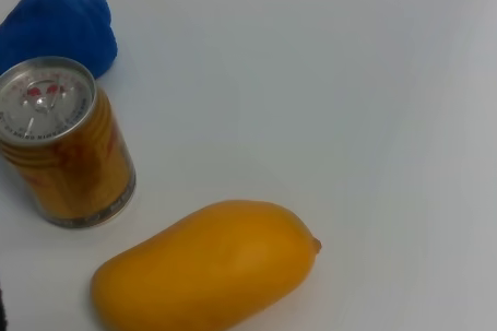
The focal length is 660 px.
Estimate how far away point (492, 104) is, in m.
0.47
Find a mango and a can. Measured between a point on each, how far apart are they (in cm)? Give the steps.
Mango: pixel (222, 264), depth: about 34.6 cm
Can: pixel (49, 118), depth: about 35.4 cm
Gap across the image: about 11.9 cm
Depth gap = 35.4 - 34.6 = 0.8 cm
Distance = sqrt(gap across the image^2 + depth gap^2) = sqrt(11.9^2 + 0.8^2) = 11.9 cm
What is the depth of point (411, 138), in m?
0.46
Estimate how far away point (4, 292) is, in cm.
39.4
